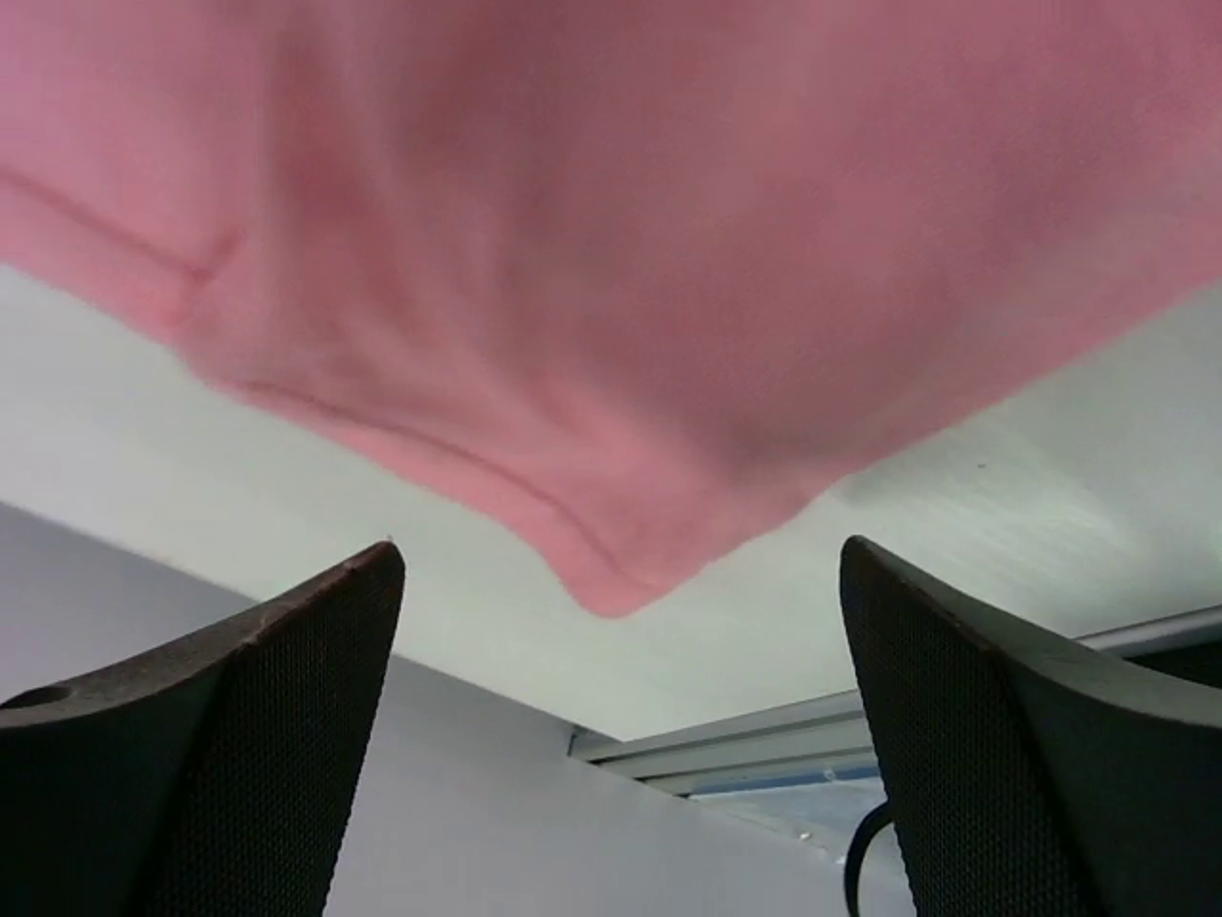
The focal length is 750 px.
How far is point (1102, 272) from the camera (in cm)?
10.1
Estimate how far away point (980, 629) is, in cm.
9.9
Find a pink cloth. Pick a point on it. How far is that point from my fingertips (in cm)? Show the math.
Where the fingertips would meet: at (613, 555), depth ≈ 14.9 cm
Pink cloth: at (631, 268), depth ≈ 11.7 cm
Forward = object depth − fingertip depth = 11.7 − 14.9 = -3.2 cm
Right of the fingertips ≈ 0.3 cm
Down from the fingertips ≈ -4.9 cm
Distance = √(forward² + right² + down²) = √((-3.2)² + 0.3² + (-4.9)²) = 5.9 cm
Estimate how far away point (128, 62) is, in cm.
10.5
